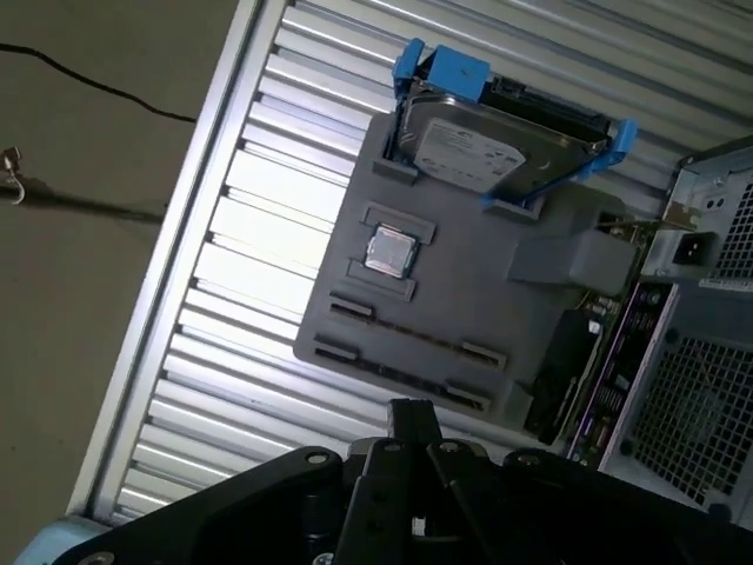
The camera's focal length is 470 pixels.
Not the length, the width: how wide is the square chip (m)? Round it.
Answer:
Roughly 0.04m.
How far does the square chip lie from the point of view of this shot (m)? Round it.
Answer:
Roughly 0.36m.
